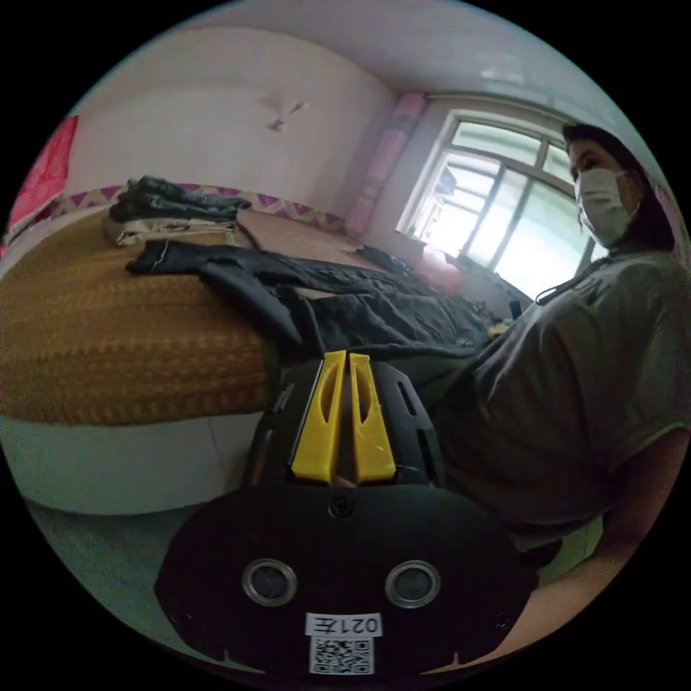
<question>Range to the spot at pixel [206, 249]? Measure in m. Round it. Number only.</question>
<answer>0.35</answer>
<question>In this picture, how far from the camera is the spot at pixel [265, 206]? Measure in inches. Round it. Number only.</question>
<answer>74</answer>
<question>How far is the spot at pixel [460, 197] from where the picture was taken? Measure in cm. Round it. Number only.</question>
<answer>165</answer>
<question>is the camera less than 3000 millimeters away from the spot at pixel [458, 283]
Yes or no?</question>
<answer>yes</answer>
